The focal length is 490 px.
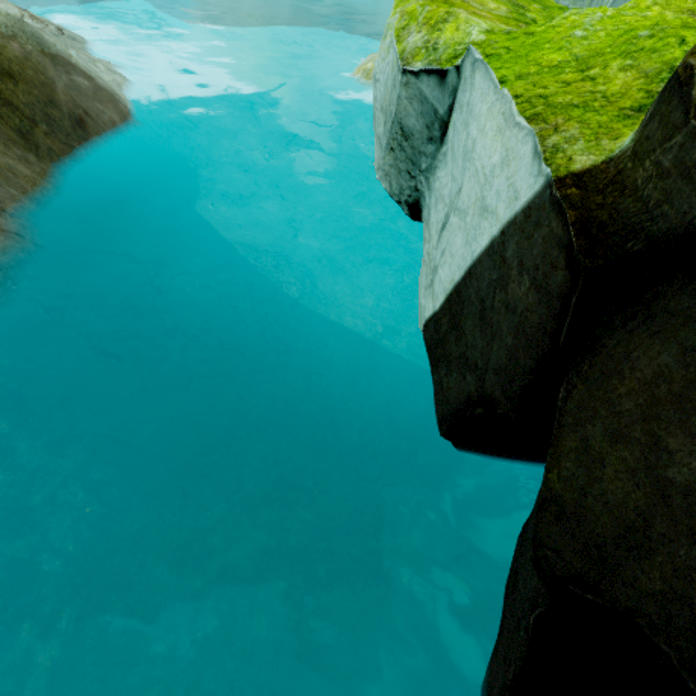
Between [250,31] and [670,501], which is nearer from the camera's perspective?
[670,501]

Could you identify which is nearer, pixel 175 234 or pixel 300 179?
pixel 175 234

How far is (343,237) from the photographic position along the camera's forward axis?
685 centimetres

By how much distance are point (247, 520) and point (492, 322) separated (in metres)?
2.58

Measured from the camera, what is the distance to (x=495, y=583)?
12.0 feet

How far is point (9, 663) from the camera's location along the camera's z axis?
3.10 m

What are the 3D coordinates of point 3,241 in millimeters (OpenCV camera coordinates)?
(-3498, -1073, 5199)

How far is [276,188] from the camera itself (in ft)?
25.1

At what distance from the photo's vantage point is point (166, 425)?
171 inches

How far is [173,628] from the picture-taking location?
334cm

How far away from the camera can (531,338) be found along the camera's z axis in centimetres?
211

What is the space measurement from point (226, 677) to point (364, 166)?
7532 millimetres

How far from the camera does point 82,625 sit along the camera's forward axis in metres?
3.29

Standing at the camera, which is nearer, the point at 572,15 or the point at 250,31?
the point at 572,15

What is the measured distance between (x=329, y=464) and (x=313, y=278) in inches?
103

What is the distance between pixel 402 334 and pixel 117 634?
378 cm

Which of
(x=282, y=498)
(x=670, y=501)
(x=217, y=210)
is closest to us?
(x=670, y=501)

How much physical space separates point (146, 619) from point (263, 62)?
36.1 ft

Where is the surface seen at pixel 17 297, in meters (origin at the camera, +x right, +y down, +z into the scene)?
(-3.17, -0.47, 4.87)

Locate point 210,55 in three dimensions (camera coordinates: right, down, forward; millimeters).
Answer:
(-2940, -6299, 10884)

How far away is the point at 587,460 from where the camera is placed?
1.67 meters

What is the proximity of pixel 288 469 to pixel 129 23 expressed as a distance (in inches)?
500

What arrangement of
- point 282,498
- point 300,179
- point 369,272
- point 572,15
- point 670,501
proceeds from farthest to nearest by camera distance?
point 300,179 → point 369,272 → point 282,498 → point 572,15 → point 670,501
